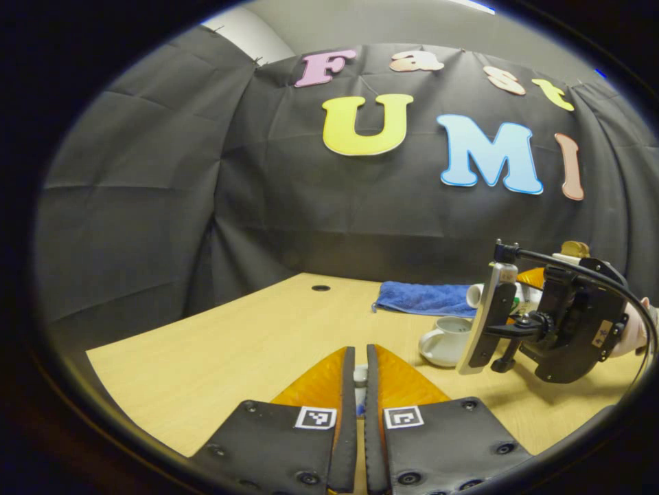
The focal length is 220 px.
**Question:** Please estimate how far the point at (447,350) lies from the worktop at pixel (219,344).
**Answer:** 389 millimetres

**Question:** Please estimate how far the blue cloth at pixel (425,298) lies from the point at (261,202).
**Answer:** 721 millimetres

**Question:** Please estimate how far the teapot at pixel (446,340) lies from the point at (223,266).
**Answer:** 907 millimetres

